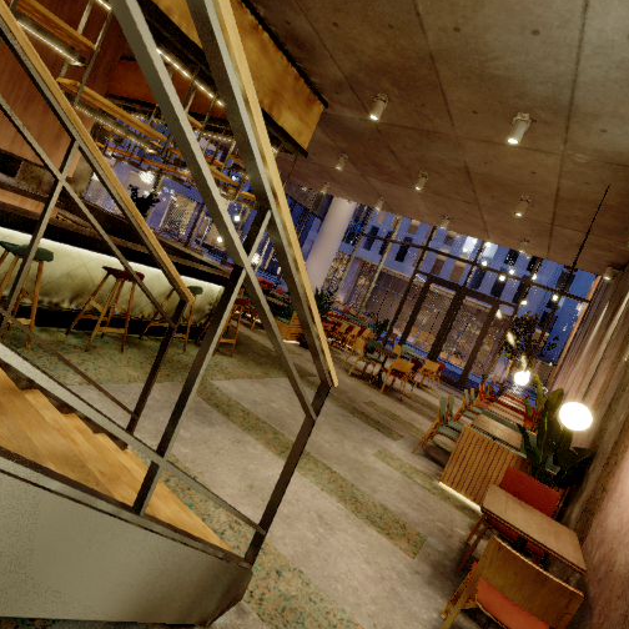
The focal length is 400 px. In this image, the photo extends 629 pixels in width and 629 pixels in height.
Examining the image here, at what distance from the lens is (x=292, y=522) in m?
3.09

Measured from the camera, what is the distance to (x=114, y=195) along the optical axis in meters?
2.02

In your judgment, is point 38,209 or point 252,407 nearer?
point 252,407

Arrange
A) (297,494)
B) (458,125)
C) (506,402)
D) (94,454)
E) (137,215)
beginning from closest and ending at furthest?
1. (94,454)
2. (137,215)
3. (297,494)
4. (458,125)
5. (506,402)

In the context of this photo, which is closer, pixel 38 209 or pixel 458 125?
pixel 458 125

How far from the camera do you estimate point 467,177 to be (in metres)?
7.40

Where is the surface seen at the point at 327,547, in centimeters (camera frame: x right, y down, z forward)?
(10, 167, 299)

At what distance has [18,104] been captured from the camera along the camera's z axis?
18.4 feet

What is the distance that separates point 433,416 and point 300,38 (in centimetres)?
741

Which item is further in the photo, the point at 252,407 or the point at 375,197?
the point at 375,197

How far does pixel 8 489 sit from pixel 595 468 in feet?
14.7

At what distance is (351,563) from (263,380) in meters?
3.46

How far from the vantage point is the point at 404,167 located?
8250 millimetres

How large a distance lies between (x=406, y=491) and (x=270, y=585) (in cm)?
242

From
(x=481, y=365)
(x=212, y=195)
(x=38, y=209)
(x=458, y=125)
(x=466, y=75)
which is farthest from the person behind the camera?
(x=481, y=365)

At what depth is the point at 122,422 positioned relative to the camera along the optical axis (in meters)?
3.41

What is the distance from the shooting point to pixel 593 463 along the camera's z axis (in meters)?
3.94

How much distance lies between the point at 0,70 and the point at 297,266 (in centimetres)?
654

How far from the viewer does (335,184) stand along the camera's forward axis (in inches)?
477

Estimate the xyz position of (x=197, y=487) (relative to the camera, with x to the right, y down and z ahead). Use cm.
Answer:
(-43, 63, 150)

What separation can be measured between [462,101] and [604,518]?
4.73m

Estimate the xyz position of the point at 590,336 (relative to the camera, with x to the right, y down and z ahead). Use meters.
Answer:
(6.26, 0.47, 9.02)

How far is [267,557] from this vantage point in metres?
2.64
